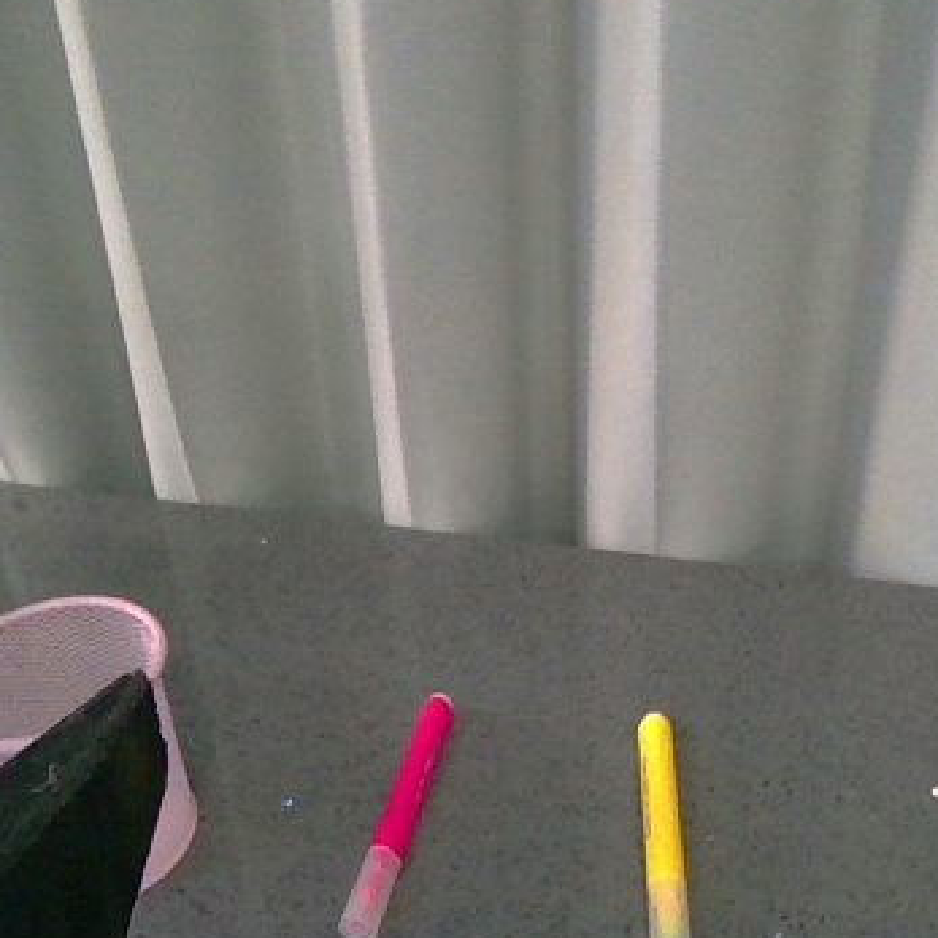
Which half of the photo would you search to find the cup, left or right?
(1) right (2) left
(2)
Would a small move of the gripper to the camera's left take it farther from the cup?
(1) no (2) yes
(1)
